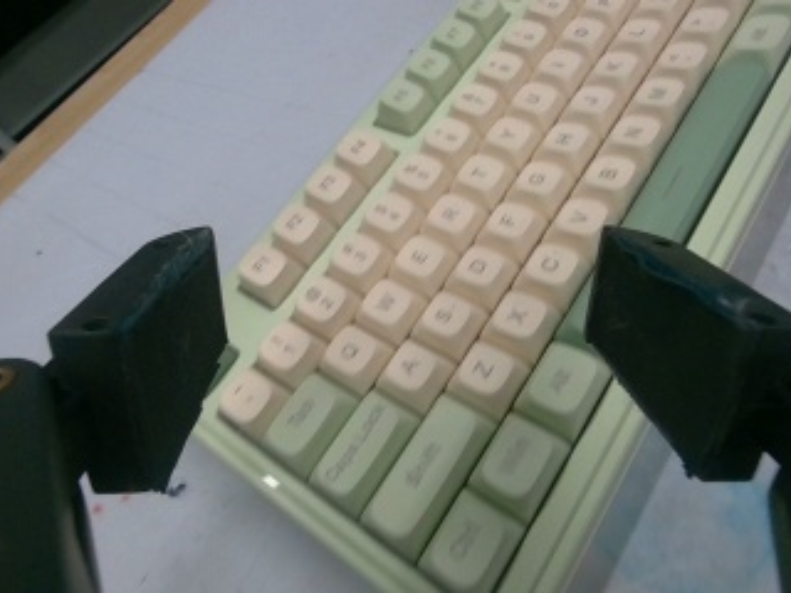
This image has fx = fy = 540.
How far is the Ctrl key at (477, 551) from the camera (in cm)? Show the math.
Physical span ≈ 1.6 cm
Edge pixels: (441, 529), (502, 566)
Span in the image = √((502 − 441)² + (566 − 529)²) = 71 px
Distance from the camera = focal length × physical span / span in the image = 540 × 1.6 / 71 = 12.2 cm
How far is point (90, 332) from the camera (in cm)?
7.1
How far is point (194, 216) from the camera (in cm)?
27.1
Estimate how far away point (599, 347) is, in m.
0.103
